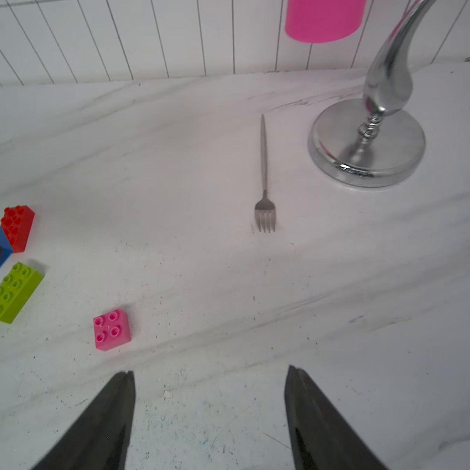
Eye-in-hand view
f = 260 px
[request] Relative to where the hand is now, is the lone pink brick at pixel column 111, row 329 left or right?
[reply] left
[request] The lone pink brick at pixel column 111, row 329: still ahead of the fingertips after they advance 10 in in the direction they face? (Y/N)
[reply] N
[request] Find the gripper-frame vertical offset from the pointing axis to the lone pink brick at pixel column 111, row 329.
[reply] 4.8 in down
